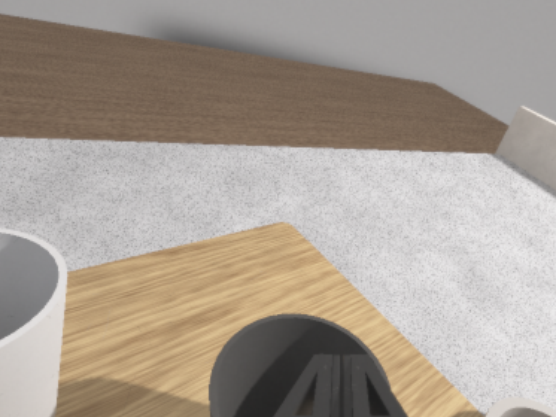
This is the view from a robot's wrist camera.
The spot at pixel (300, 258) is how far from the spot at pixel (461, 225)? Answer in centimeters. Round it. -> My estimate is 26 cm.
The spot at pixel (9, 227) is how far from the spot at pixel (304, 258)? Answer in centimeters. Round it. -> My estimate is 25 cm.
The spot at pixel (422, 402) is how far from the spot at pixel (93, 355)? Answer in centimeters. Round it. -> My estimate is 23 cm.
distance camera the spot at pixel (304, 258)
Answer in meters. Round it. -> Somewhere near 0.41 m.
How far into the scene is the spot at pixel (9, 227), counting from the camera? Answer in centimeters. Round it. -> About 38 cm from the camera.
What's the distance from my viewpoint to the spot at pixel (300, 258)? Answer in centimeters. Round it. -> Somewhere near 41 cm.
